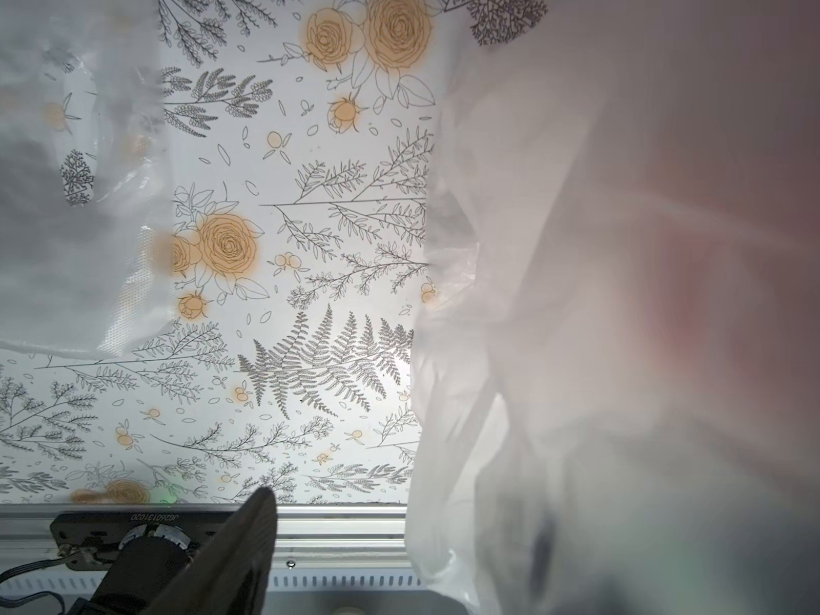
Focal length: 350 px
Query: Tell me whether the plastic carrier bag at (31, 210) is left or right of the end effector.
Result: Left
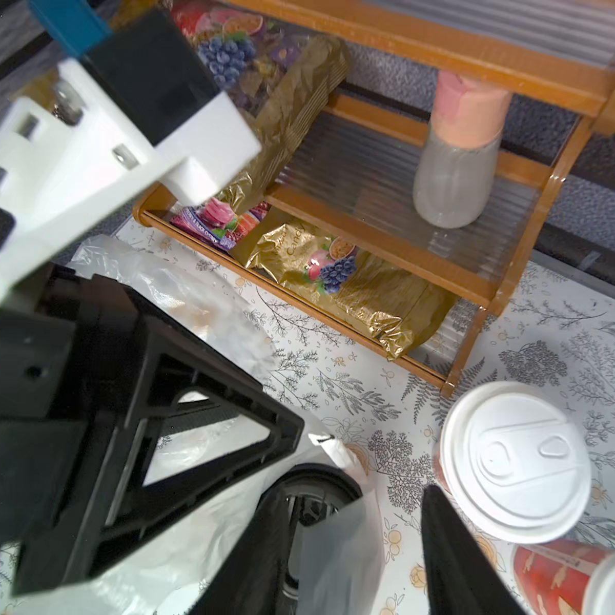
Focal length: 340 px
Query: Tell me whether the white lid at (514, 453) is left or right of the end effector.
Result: Right
